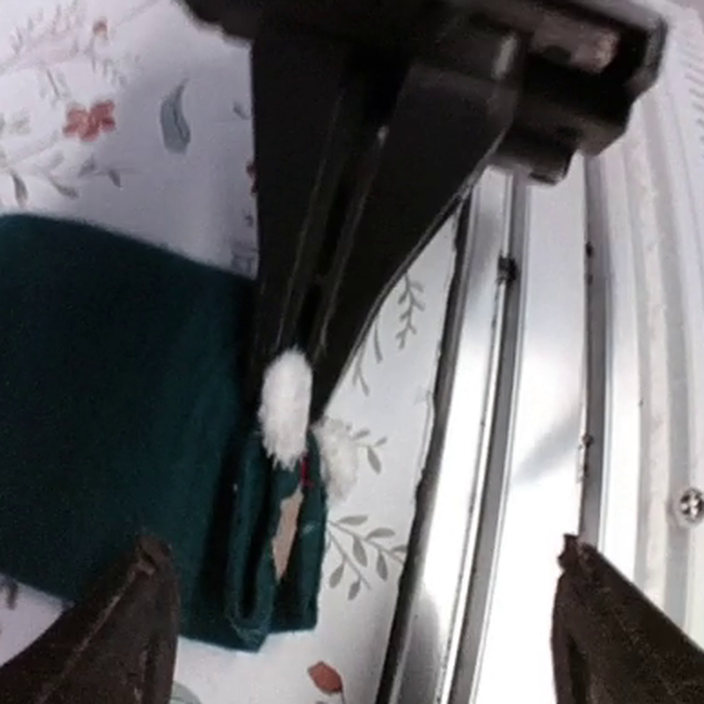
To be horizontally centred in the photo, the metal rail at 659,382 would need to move left.
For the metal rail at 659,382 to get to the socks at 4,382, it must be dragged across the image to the left.
